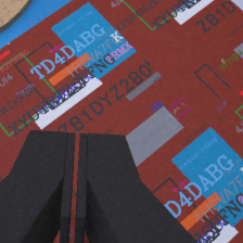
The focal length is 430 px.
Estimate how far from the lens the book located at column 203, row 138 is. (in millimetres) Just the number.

161

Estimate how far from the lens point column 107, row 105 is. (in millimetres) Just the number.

163

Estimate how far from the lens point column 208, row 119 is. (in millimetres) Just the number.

163

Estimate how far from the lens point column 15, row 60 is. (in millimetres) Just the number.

167

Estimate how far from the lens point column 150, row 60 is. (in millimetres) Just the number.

170

